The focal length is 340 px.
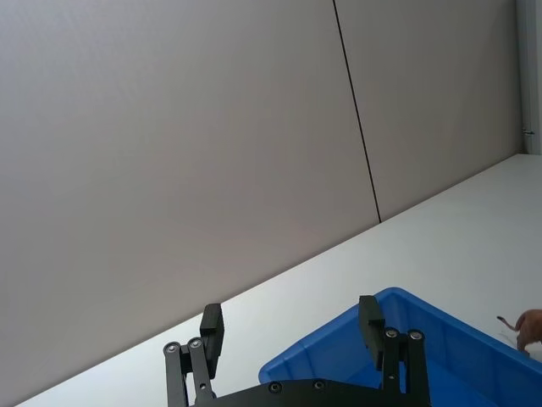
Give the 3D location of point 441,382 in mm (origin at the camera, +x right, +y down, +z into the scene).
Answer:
(162, 176, 316)

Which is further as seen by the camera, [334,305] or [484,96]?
[484,96]

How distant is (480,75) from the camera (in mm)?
702

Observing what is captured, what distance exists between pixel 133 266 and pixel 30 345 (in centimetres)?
17.1

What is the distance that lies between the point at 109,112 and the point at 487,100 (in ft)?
2.456

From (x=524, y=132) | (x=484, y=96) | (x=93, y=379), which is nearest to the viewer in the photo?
(x=93, y=379)

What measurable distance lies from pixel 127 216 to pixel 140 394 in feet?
0.777

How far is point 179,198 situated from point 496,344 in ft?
1.399

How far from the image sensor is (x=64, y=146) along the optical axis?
447 mm

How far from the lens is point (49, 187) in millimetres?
447

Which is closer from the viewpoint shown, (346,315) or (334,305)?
(346,315)

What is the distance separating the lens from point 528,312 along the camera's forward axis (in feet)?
0.999

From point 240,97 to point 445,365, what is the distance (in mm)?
440

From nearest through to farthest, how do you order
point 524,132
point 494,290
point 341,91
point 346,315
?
1. point 346,315
2. point 494,290
3. point 341,91
4. point 524,132

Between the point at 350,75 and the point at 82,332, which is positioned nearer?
the point at 82,332

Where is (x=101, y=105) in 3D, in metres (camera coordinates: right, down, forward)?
(-0.235, -0.128, 0.456)

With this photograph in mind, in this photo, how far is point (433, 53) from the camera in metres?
0.648

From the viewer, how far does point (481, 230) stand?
539 millimetres

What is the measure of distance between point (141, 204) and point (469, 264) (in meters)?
0.482

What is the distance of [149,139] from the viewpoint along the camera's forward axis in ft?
1.597

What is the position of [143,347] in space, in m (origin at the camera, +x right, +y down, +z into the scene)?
(-0.197, 0.227, 0.507)

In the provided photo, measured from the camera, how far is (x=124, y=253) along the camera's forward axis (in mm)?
497

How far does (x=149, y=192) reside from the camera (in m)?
0.498
